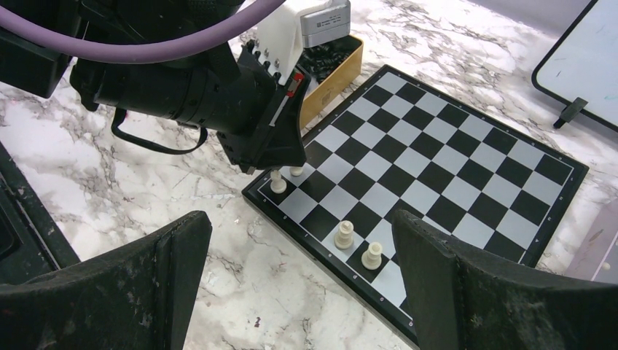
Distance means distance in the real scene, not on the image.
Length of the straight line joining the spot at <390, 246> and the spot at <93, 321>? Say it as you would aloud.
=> Twenty-eight centimetres.
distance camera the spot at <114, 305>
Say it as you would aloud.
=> Eight centimetres.
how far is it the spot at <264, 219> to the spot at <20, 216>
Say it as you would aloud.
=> Thirty centimetres.
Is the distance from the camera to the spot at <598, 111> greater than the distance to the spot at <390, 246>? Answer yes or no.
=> Yes.
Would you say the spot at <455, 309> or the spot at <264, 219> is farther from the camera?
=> The spot at <264, 219>.
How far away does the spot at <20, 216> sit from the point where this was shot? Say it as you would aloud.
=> Thirty-eight centimetres.
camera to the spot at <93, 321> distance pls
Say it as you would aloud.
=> Seven centimetres.
